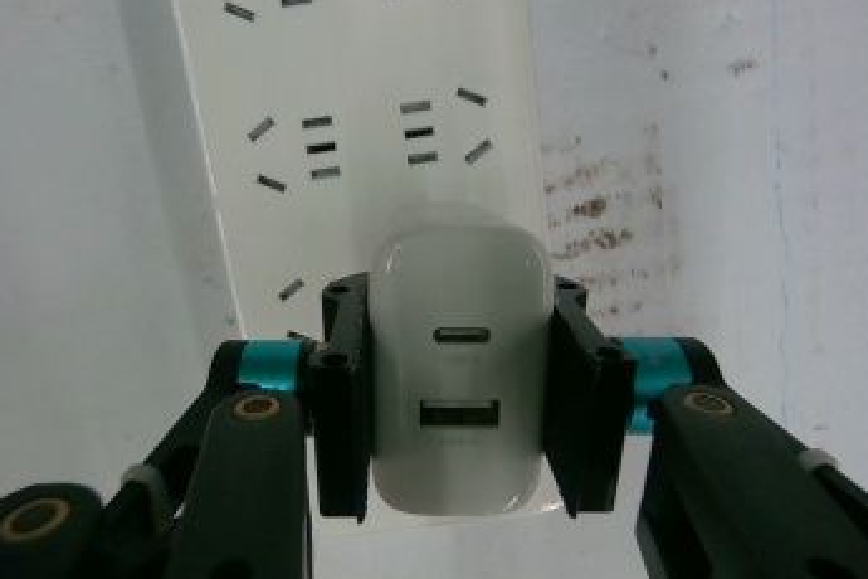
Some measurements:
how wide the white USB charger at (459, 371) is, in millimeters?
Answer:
29 millimeters or so.
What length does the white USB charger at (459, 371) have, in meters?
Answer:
around 0.052 meters
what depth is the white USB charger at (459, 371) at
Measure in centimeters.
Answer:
I'd say 9.2 centimeters.
